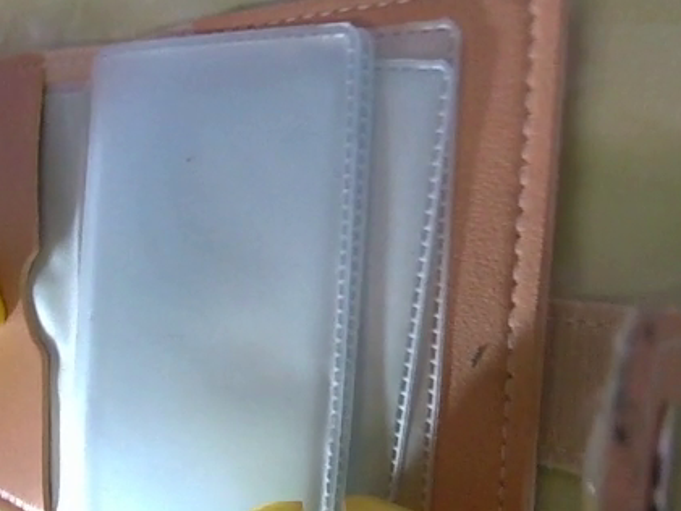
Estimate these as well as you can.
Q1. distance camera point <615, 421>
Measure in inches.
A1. 3.1 in

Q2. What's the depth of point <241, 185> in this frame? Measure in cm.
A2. 9.7 cm

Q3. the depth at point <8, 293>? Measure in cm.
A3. 13.8 cm

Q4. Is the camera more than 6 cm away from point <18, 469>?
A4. yes

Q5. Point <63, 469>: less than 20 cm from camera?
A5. yes

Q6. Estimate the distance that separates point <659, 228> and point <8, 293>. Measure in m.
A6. 0.129 m

